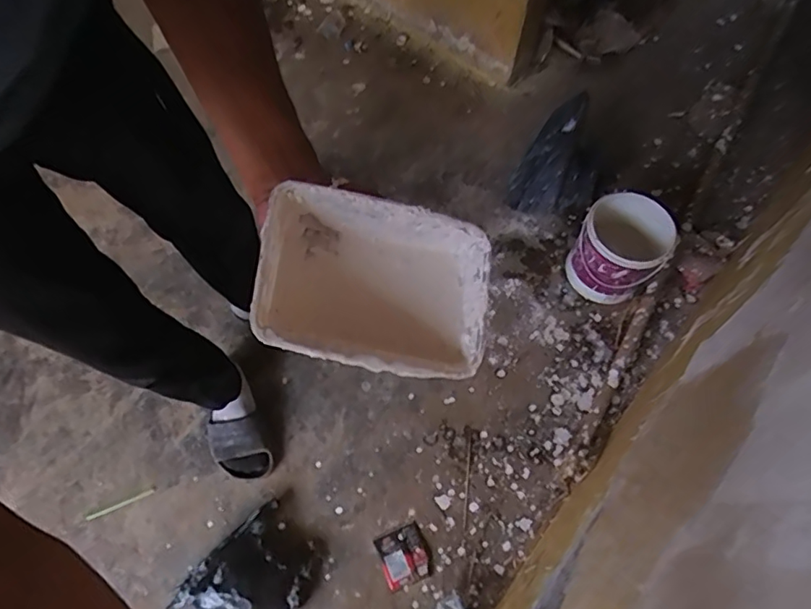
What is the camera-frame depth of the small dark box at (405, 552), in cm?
99.6
